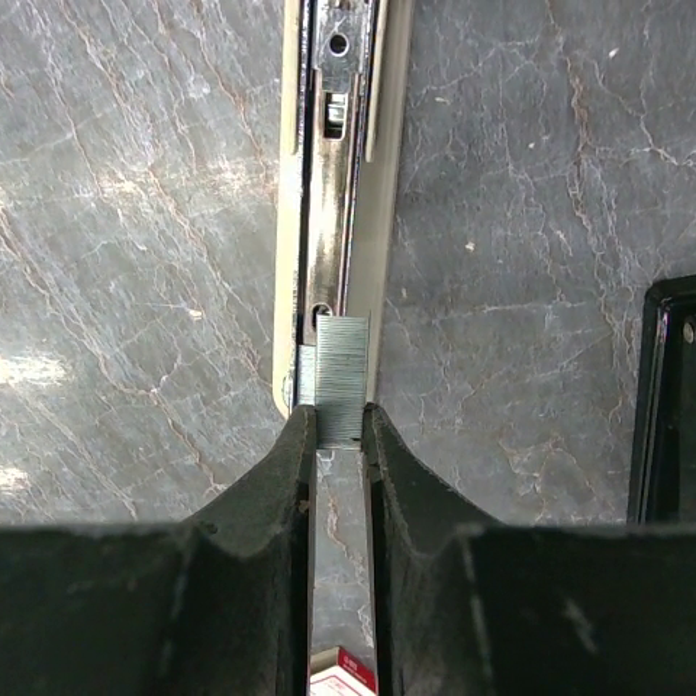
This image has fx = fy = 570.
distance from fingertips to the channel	5 centimeters
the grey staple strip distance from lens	14 centimeters
